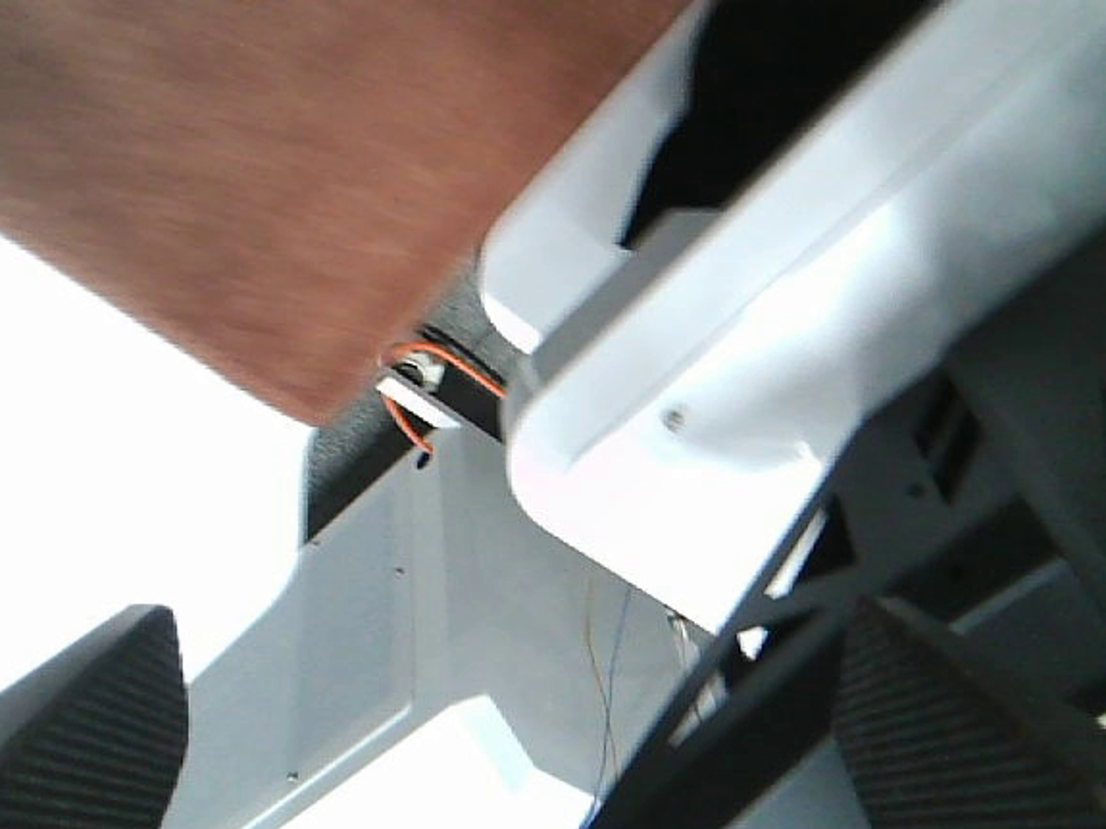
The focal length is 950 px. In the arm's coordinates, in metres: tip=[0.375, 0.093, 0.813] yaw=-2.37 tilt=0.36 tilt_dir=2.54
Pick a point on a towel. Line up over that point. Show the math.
Towel: pixel (270, 174)
Where the gripper would land: (479, 292)
Offset right in the image ≈ -0.036 m
Offset up in the image ≈ 0.025 m
Image right, in the arm's axes = (cos(yaw), sin(yaw)) = (cos(-2.37), sin(-2.37)) = (-0.717, -0.697)
Image up, in the arm's axes = (-sin(yaw), cos(yaw)) = (0.697, -0.717)
Move = offset right · image right + offset up · image up = -0.036 · (-0.717, -0.697) + 0.025 · (0.697, -0.717) = (0.043, 0.007) m
Goal = tip + move = (0.375, 0.093) + (0.043, 0.007) = (0.418, 0.100) m
Distance to move = √(0.043² + 0.007²) = 0.044 m
Lined up before the move (within 0.02 m)? 0.044 ≥ 0.02, so no
